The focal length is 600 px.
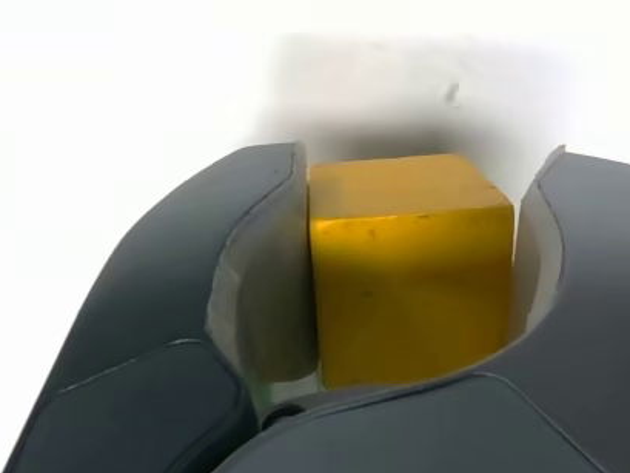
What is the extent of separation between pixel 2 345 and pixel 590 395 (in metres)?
0.240

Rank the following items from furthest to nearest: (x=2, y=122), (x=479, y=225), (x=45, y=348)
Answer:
(x=45, y=348) > (x=2, y=122) > (x=479, y=225)

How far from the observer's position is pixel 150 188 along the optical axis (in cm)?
22.9

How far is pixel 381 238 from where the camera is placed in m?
0.112

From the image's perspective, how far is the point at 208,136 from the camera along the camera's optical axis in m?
0.224

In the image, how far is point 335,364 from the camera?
0.399 ft

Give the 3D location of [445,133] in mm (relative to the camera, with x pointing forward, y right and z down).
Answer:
(231, 51, -40)

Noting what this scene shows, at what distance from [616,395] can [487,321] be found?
0.183 feet

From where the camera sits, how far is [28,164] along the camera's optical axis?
22.1 centimetres

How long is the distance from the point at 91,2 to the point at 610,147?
0.671ft

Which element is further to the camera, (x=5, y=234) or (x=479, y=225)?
(x=5, y=234)

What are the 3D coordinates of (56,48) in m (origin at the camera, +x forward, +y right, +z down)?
(0.209, -0.092, -0.067)

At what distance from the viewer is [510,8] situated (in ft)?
0.715

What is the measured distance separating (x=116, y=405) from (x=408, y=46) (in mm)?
184

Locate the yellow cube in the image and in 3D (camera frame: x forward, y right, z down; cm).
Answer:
(412, 264), at (11.3, 1.8, 0.5)

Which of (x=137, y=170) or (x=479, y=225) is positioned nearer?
(x=479, y=225)

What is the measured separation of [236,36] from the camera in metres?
0.213

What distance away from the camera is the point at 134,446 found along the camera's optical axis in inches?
2.56
